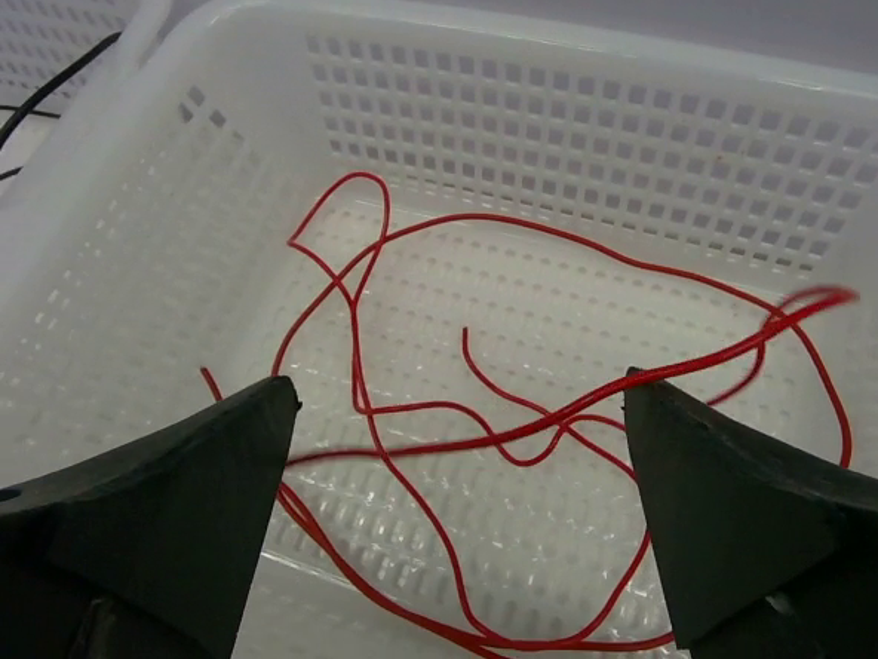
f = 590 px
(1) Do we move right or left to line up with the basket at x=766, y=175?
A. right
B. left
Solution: A
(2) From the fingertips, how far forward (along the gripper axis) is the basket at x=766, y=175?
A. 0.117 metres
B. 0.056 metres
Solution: A
